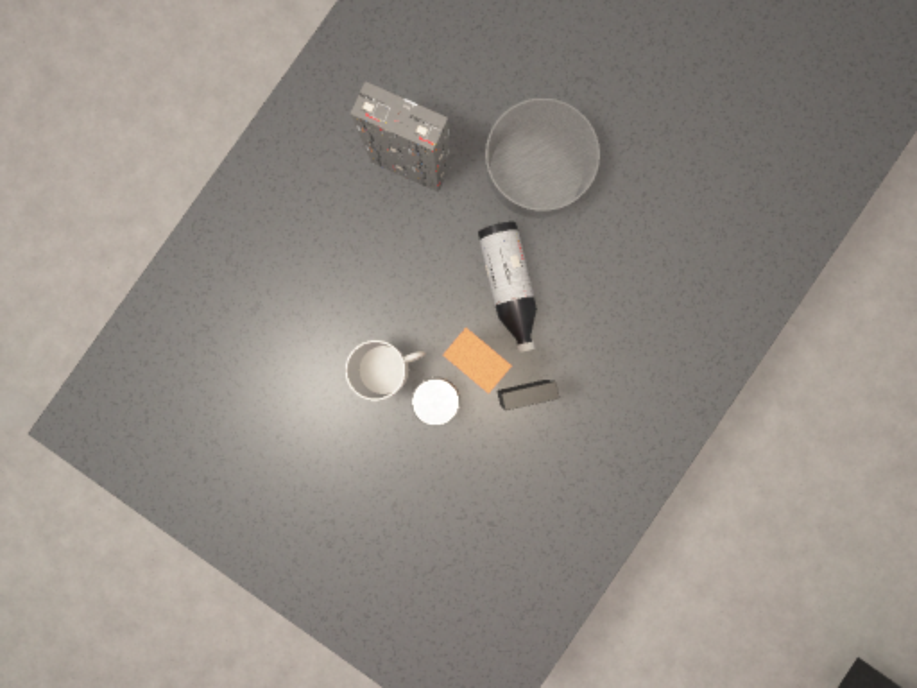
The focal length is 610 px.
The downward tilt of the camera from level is 88°.
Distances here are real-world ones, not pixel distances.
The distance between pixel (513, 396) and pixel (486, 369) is 0.12 m.
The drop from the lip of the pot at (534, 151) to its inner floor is 0.08 m.
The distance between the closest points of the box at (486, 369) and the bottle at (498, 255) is 0.03 m.
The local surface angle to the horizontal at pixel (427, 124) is 0°.
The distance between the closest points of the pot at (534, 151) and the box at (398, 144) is 0.06 m.
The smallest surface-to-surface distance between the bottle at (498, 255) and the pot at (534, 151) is 0.02 m.
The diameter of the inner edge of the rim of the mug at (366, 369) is 0.09 m.
